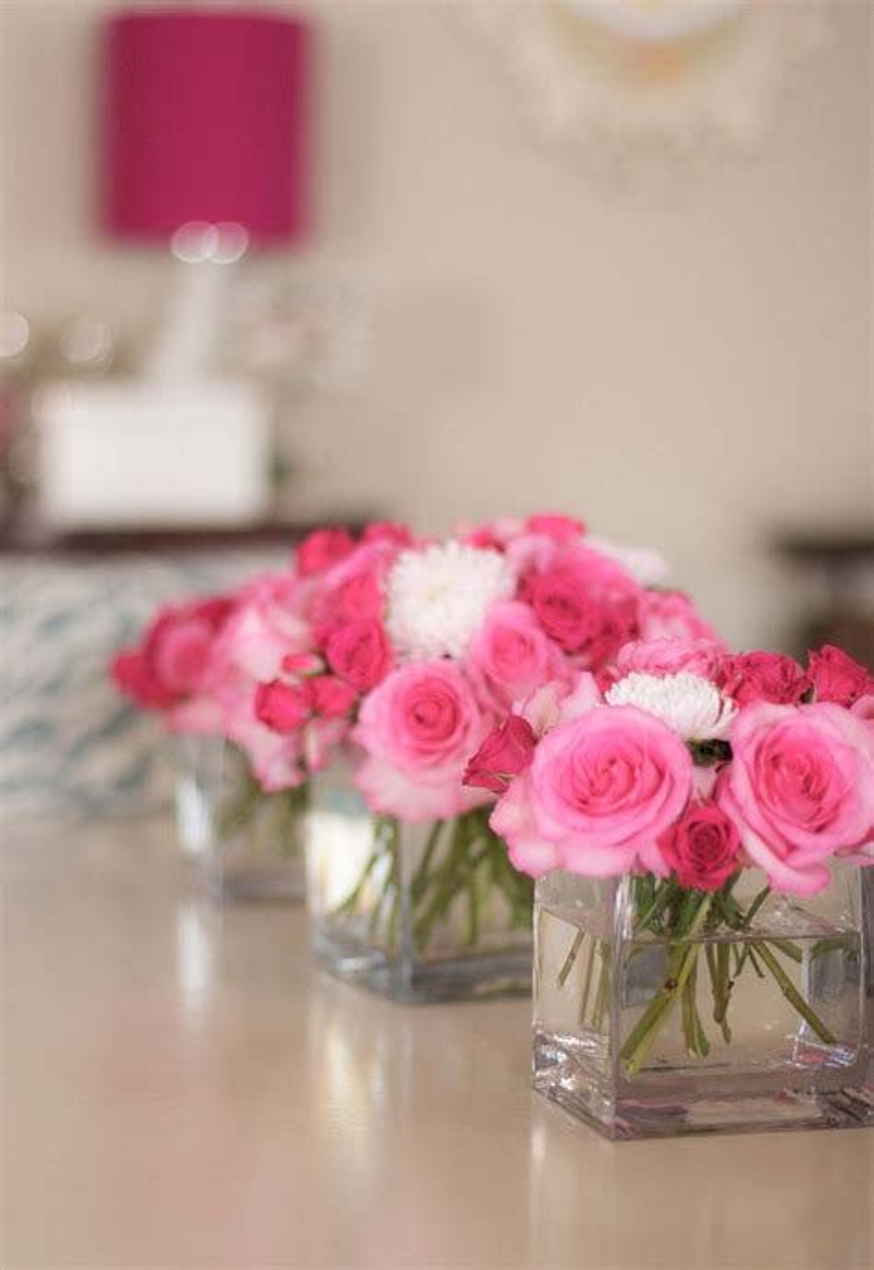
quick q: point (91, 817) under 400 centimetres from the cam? yes
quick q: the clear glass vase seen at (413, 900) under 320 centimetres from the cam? yes
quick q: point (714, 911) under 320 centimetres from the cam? yes
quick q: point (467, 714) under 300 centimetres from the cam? yes
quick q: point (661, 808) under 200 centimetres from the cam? yes
